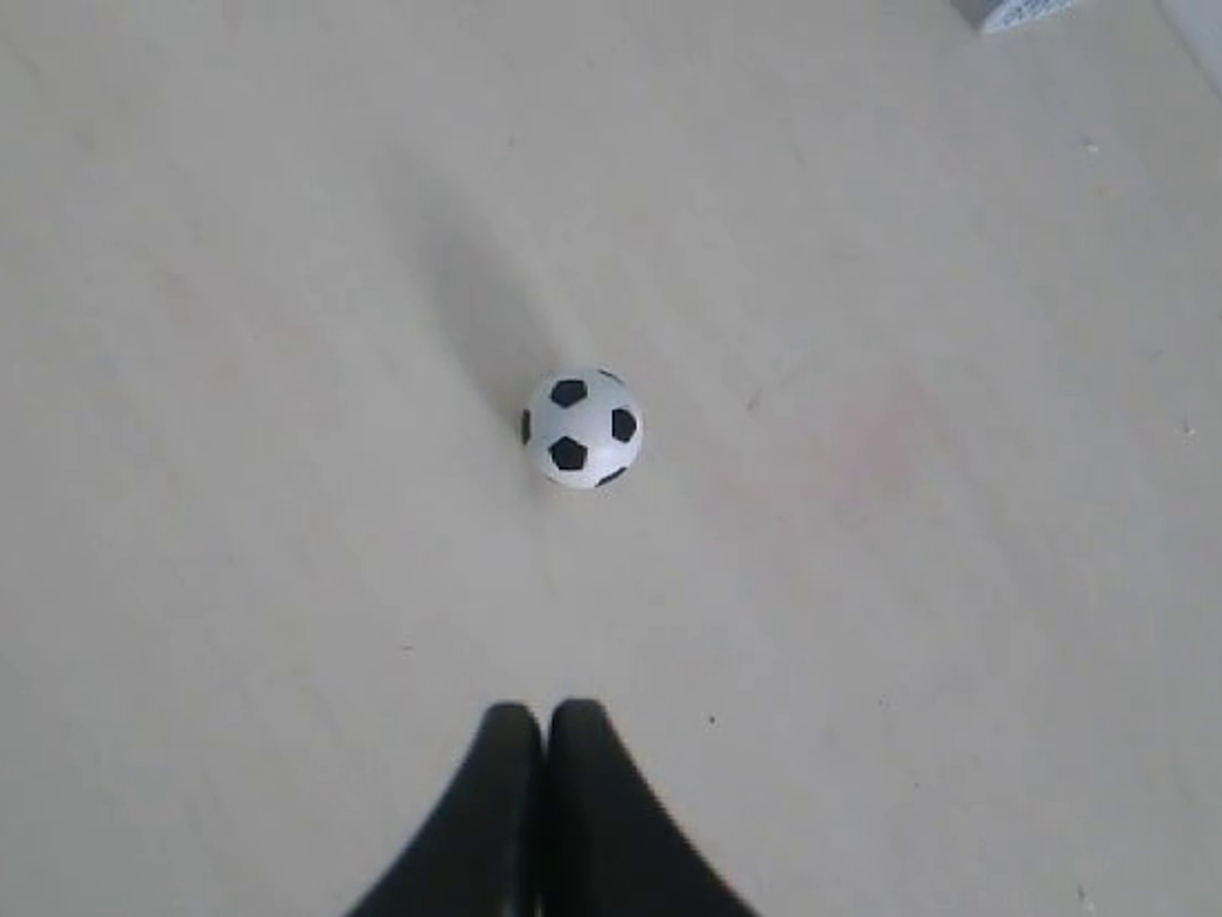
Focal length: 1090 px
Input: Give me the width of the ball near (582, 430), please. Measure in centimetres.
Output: 3.6
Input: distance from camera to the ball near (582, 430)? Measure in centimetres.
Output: 30.5
